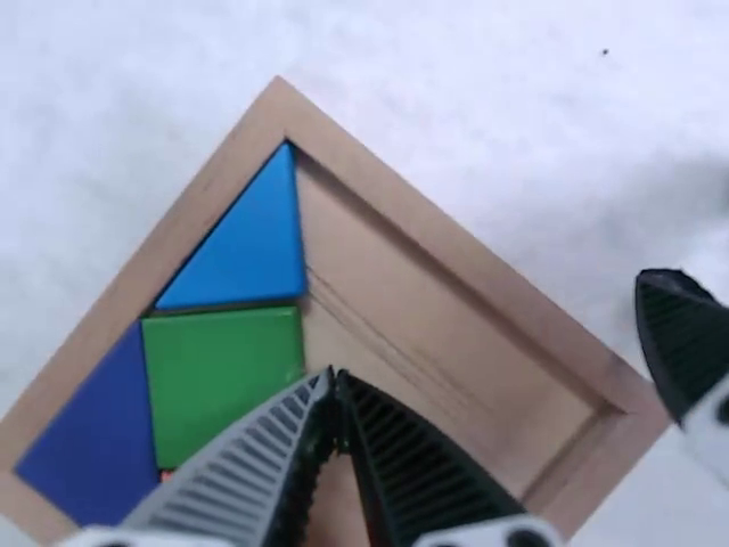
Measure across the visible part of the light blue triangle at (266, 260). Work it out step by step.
Actual size ≈ 2.7 cm
Edge pixels: (219, 223), (303, 290)
Size in the image = sqrt((303 - 219)^2 + (290 - 223)^2) = 107 px
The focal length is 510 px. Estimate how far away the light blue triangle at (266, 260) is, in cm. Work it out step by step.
Depth = focal length * actual size / size in the image = 510 * 2.7 / 107 = 12.9 cm
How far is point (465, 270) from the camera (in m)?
0.127
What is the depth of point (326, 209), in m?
0.129
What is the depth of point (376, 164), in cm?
12.6
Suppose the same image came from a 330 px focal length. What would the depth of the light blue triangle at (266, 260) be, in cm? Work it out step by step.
Depth = focal length * actual size / size in the image = 330 * 2.7 / 107 = 8.3 cm
